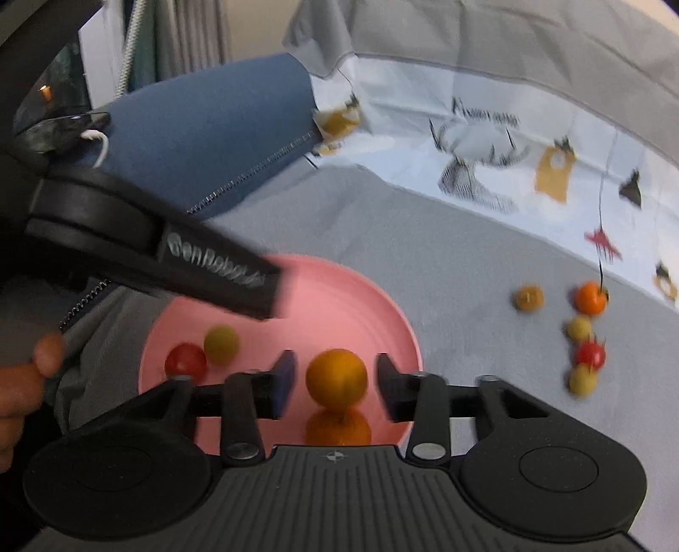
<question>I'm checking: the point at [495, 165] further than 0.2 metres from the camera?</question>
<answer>Yes</answer>
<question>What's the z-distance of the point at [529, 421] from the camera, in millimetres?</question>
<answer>61 millimetres</answer>
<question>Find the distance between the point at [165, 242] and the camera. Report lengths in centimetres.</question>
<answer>7.3 centimetres</answer>
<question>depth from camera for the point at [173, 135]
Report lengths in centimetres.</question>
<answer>26.2 centimetres</answer>
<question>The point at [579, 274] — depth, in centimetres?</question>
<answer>30.6 centimetres</answer>
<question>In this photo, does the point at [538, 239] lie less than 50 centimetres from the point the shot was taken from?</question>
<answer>Yes</answer>
